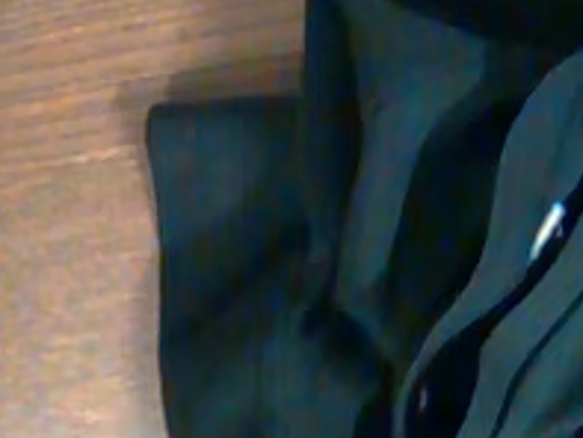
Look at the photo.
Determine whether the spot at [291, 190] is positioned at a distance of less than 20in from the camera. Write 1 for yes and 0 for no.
1
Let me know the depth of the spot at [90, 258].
About 331mm
